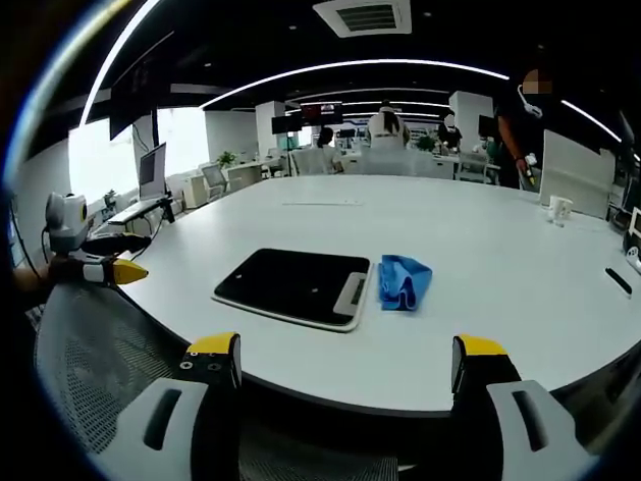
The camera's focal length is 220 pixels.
The 3D distance between the point at (232, 94) and the point at (313, 62) comes to 8.3 feet.
When the point at (313, 62) and the point at (469, 121) are compared by distance to the camera, the closer is the point at (313, 62).
The camera is separated from the point at (373, 120) by 7.4 feet.
The range from the camera to the point at (156, 303) is 0.9 feet.
The distance from the camera to the point at (250, 101) is 17.9 feet.
Measured from the camera, the farther of the point at (232, 94) and the point at (309, 177) is the point at (232, 94).
The vector from the point at (373, 120) to the point at (309, 177) has a length of 5.4 feet.
